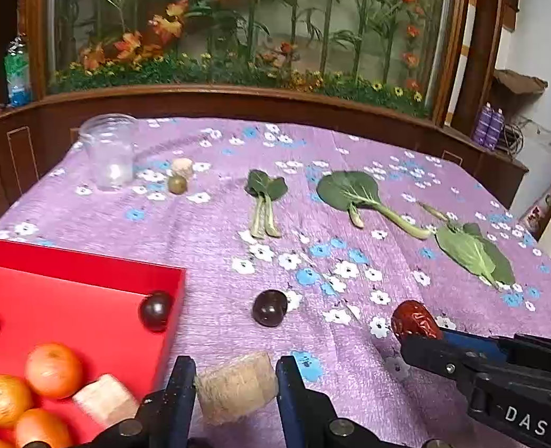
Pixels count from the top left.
**the depth at the spot at (3, 395) in millimeters?**
113

**Give me the range from the camera to the spot at (471, 131). Answer in millimeters.**
1438

**Find the distance between the spot at (254, 195) and the camera. Answer in millimeters.**
411

